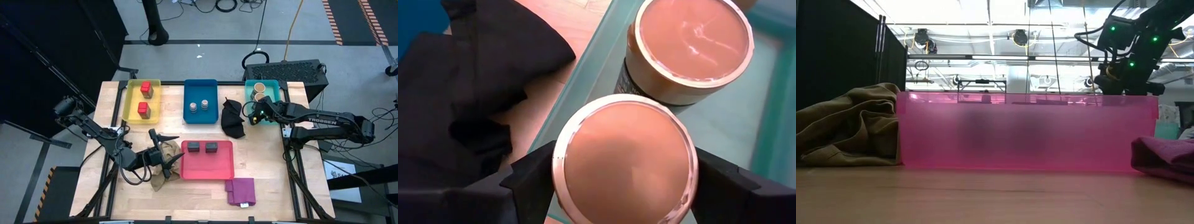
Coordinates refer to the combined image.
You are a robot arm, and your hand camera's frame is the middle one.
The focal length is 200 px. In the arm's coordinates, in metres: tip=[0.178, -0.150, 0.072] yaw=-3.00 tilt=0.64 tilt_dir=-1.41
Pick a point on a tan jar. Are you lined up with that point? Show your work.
Tan jar: at (625, 165)
Going straight down, the gripper lands at: (616, 147)
Error right in the image ≈ 0.000 m
Error up in the image ≈ -0.010 m
Image right, in the arm's axes = (cos(yaw), sin(yaw)) = (cos(-3.00), sin(-3.00)) = (-0.990, -0.141)
Image up, in the arm's axes = (-sin(yaw), cos(yaw)) = (0.141, -0.990)
Move = error right * image right + error up * image up = 0.000 * (-0.990, -0.141) + (-0.010) * (0.141, -0.990) = (-0.001, 0.010) m
Target = tip + move = (0.178, -0.150) + (-0.001, 0.010) = (0.177, -0.140) m
Length of the move = sqrt((-0.001)^2 + 0.010^2) = 0.010 m
Lined up (within 0.02 m)? 0.010 < 0.02, so yes
